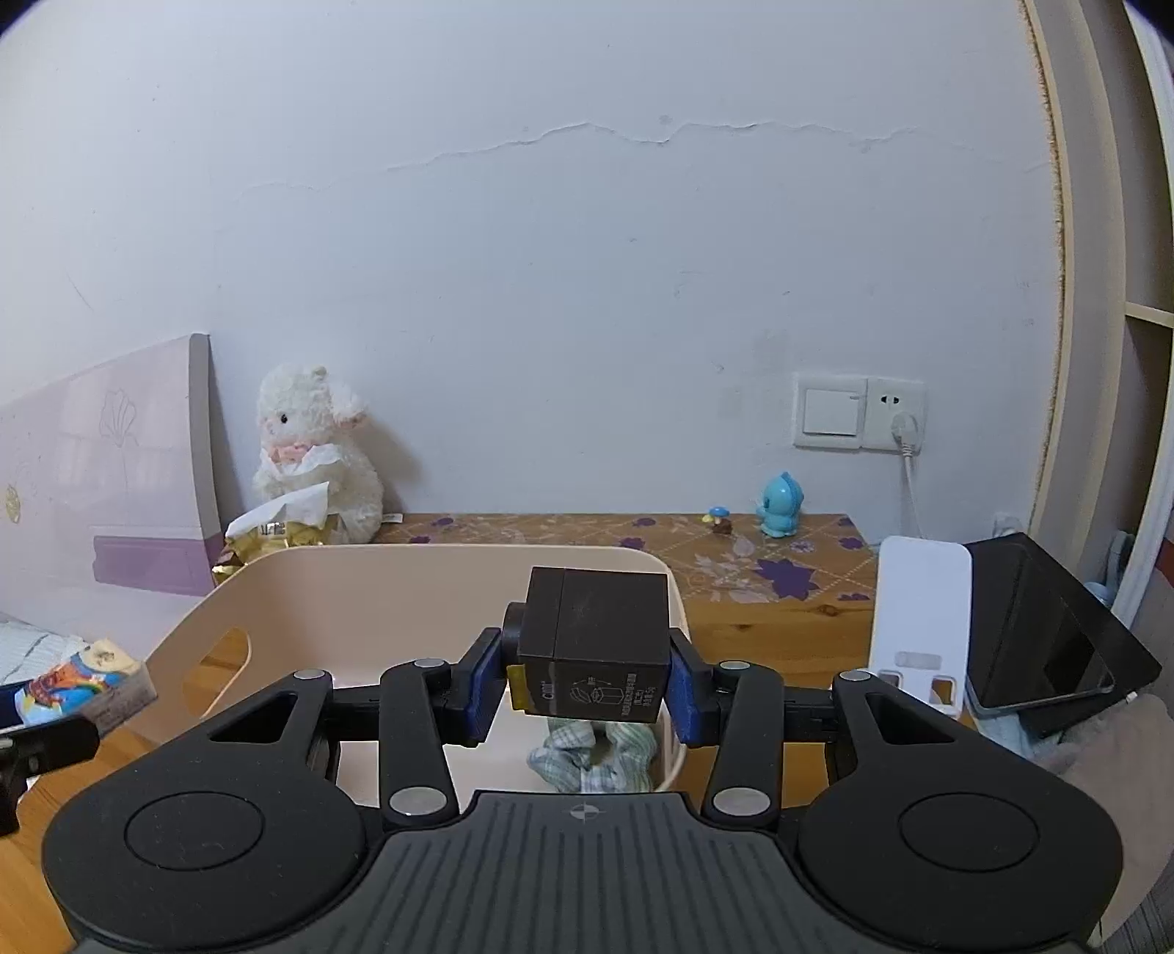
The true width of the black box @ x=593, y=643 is 3.3 cm.
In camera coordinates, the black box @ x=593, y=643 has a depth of 11.9 cm.
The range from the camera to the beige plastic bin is 35.9 cm.
